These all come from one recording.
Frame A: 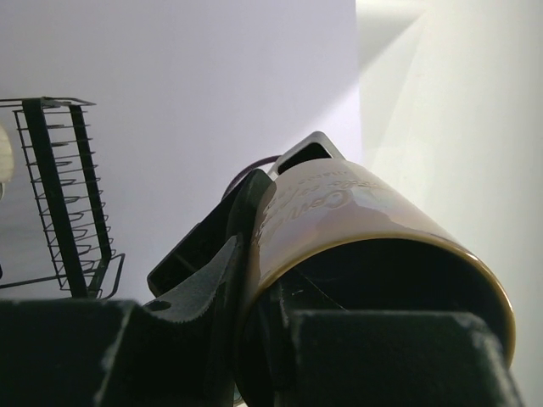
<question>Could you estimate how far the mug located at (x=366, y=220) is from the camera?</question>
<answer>approximately 9.4 cm</answer>
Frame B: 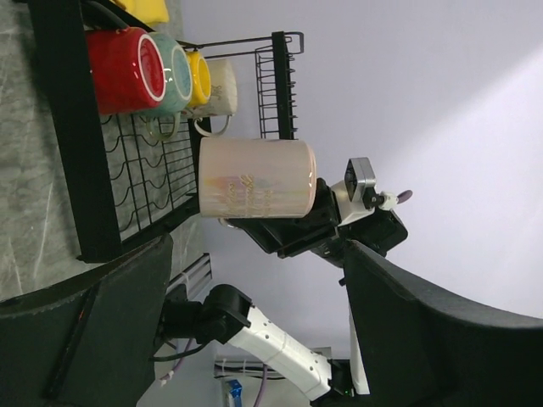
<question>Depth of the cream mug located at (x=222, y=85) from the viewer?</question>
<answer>approximately 59.3 cm</answer>
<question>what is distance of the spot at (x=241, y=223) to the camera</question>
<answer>approximately 40.5 cm</answer>
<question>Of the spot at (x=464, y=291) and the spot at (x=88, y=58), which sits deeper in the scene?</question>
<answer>the spot at (x=464, y=291)</answer>
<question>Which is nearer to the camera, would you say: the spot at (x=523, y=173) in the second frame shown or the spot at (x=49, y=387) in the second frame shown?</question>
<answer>the spot at (x=49, y=387) in the second frame shown</answer>
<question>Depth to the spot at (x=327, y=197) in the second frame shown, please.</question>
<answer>approximately 40.5 cm</answer>
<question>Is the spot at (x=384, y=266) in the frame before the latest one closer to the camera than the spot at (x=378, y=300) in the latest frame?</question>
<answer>nope</answer>
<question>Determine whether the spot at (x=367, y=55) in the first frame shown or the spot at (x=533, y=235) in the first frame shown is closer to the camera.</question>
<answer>the spot at (x=367, y=55) in the first frame shown</answer>
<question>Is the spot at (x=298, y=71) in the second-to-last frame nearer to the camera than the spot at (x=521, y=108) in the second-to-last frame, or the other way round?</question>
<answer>the spot at (x=298, y=71) in the second-to-last frame</answer>
